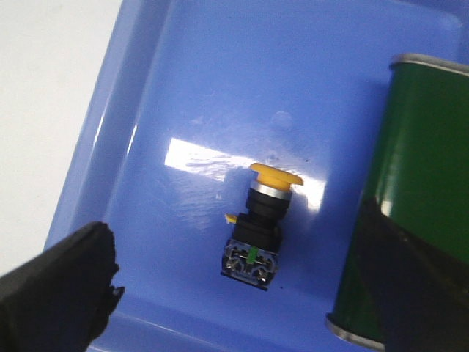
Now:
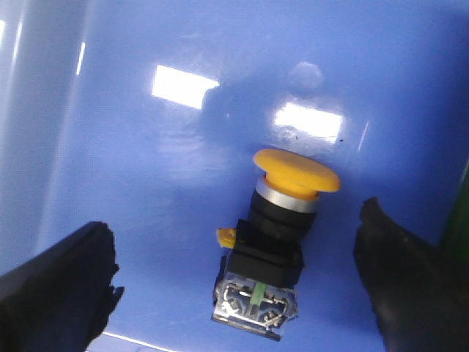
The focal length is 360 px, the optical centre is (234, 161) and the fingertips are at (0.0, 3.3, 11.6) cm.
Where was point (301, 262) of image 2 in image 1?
[280, 235]
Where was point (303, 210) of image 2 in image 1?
[280, 197]
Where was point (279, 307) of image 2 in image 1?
[266, 266]
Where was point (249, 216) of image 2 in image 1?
[246, 206]
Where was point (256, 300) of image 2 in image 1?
[250, 261]
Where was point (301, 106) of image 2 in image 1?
[280, 140]
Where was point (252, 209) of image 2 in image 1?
[248, 199]
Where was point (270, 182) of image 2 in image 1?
[259, 180]
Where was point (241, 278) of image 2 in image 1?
[241, 243]
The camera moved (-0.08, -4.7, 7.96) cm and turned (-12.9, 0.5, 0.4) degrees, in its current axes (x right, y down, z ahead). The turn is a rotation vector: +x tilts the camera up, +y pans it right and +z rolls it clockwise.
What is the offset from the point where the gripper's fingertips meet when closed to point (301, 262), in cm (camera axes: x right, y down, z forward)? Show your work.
In image 1: (280, 235)
Lens distortion: small
Without the rotation = (280, 235) rotated by (12.9, -0.5, -0.4) degrees = (276, 153)
Disparity in y = 153 - 262 = -109 px
Pixels from centre = 153 - 161 = -8 px
Depth = (focal length * move down - pixels from centre * move ahead) / disparity = (360 * (-4.7) - (-8) * 7.96) / (-109) = (-1692 - (-63.68)) / (-109) = -1628.32 / (-109) = 14.9 cm
Right of the camera = (x - centre x) * depth / focal length = (301 - 234) * 14.9 / 360 = 2.8 cm
Down from the camera = (y - centre y) * depth / focal length = (262 - 161) * 14.9 / 360 = 4.2 cm
Offset = (right, down, depth) - fingertips = (2.8, 4.2, 14.9) - (0.0, 3.3, 11.6) = (2.8, 0.9, 3.3) cm
Between the fingers? no
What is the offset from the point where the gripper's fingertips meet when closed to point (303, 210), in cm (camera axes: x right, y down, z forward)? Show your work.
In image 1: (280, 197)
Lens distortion: small
Without the rotation = (280, 197) rotated by (12.9, -0.5, -0.4) degrees = (277, 115)
Disparity in y = 115 - 210 = -95 px
Pixels from centre = 115 - 161 = -46 px
Depth = (focal length * move down - pixels from centre * move ahead) / disparity = (360 * (-4.7) - (-46) * 7.96) / (-95) = (-1692 - (-366.16)) / (-95) = -1325.84 / (-95) = 14.0 cm
Right of the camera = (x - centre x) * depth / focal length = (303 - 234) * 14.0 / 360 = 2.7 cm
Down from the camera = (y - centre y) * depth / focal length = (210 - 161) * 14.0 / 360 = 1.9 cm
Offset = (right, down, depth) - fingertips = (2.7, 1.9, 14.0) - (0.0, 3.3, 11.6) = (2.7, -1.4, 2.4) cm
Between the fingers? no
